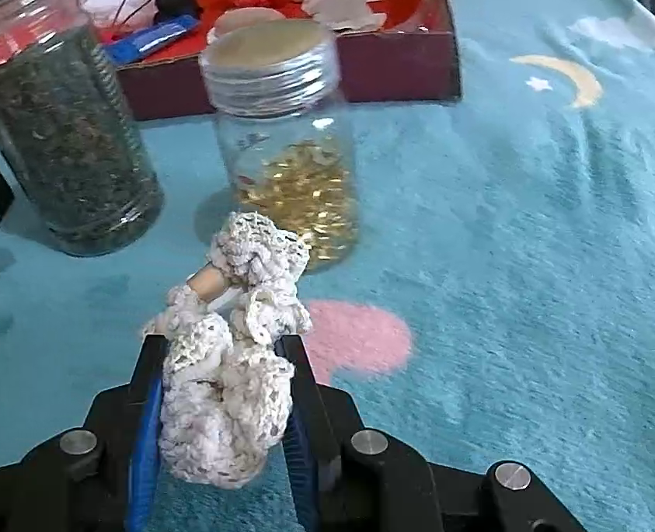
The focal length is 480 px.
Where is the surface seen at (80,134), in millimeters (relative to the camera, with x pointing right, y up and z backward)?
(-89, 48, -154)

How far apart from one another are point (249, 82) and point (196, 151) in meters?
0.12

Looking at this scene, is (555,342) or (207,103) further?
(207,103)

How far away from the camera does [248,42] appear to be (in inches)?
5.12

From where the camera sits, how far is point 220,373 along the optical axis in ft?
0.32

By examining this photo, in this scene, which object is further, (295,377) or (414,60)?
(414,60)

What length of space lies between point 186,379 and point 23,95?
0.12 m

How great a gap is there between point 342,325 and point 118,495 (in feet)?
0.32

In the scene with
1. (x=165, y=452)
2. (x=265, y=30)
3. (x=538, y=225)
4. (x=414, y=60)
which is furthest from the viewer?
(x=414, y=60)

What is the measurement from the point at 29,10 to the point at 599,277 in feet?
0.70

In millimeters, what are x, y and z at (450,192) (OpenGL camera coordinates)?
(51, 29, -190)

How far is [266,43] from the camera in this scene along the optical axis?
5.00 inches

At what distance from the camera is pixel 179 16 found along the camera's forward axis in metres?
0.33

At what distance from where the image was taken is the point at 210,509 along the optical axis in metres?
0.12

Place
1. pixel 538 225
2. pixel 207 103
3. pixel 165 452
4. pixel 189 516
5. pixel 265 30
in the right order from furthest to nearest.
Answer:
pixel 207 103 → pixel 538 225 → pixel 265 30 → pixel 189 516 → pixel 165 452

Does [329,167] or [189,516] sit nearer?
[189,516]

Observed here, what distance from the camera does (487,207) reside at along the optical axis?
0.597 feet

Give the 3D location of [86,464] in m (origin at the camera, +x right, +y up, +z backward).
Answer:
(-0.038, -0.035, -0.068)

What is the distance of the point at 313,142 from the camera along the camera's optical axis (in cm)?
13.9

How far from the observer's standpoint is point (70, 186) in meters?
0.16

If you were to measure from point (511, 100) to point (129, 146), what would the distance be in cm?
19.2

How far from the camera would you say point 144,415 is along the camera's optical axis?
8.3cm

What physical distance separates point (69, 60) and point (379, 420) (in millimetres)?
155
